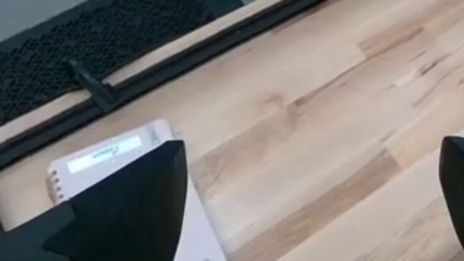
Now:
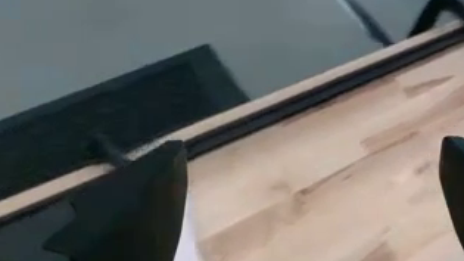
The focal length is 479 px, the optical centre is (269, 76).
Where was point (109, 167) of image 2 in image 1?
[88, 94]
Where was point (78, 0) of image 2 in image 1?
out of view
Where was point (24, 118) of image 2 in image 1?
[11, 45]
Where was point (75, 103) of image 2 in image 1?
[63, 25]
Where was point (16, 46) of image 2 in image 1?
out of view
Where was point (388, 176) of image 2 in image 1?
[389, 79]
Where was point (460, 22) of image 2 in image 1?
out of view
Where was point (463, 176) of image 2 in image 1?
on the gripper
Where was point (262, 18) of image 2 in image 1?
out of view
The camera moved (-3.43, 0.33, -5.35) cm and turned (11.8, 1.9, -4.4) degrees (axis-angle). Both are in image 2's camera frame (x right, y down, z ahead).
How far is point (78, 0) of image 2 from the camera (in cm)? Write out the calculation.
Match in image 1: out of view, so can't triangulate
Depth by eye ≈ 191.1 cm
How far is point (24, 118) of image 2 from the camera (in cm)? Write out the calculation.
Match in image 1: (11, 45)
Lens distortion: small
Corrected for the turn = (11, 45) rotated by (-11.8, -1.9, 4.4) degrees = (-11, 123)
Disparity in x = -11 − 24 = -35 px
Pixels from centre = -11 − 269 = -280 px
Depth = (focal length × move right − pixels from centre × move ahead) ÷ disparity = (479 × (-3.43) − (-280) × (-5.35)) ÷ (-35) = (-1642.97 − 1498) ÷ (-35) = -3140.97 ÷ (-35) = 89.7 cm
